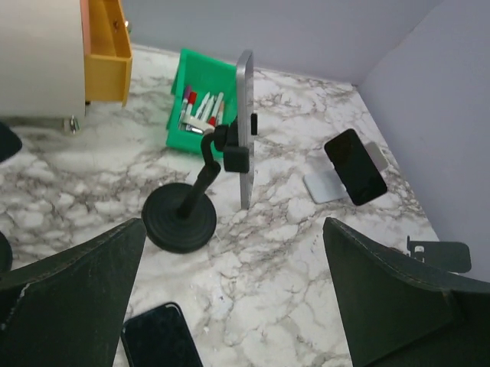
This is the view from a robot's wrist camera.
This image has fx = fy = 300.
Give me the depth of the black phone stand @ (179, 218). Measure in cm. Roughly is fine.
That's 44 centimetres.
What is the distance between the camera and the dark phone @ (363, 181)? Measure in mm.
Looks like 572 millimetres.
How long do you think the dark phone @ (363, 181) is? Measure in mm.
142 millimetres.
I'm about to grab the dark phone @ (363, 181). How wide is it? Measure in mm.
67 millimetres
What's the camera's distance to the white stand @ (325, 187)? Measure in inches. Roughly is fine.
Estimated at 25 inches.
